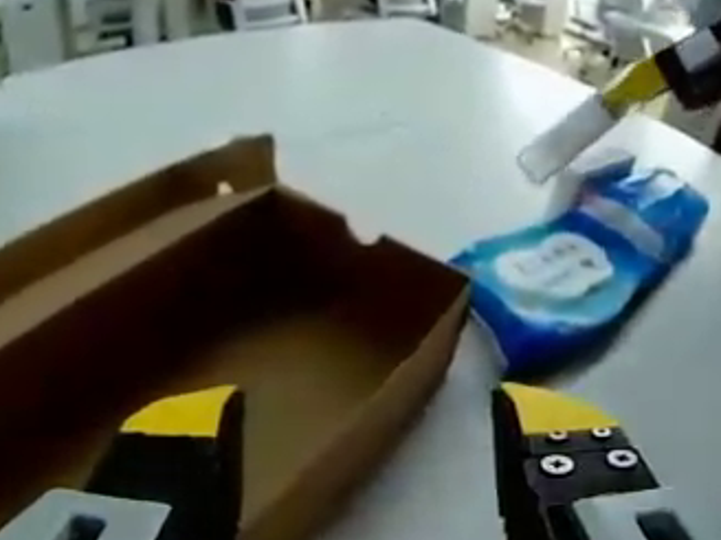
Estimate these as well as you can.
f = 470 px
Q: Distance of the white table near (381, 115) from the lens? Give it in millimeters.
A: It's about 626 mm away.
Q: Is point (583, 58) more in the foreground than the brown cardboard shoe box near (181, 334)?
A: No
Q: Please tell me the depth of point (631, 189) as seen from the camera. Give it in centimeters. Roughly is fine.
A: Its depth is about 40 cm.
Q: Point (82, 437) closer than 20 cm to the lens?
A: No
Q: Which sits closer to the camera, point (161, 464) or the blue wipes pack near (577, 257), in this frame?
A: point (161, 464)
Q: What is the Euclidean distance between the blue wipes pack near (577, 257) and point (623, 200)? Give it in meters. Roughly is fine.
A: Just about 0.10 m.
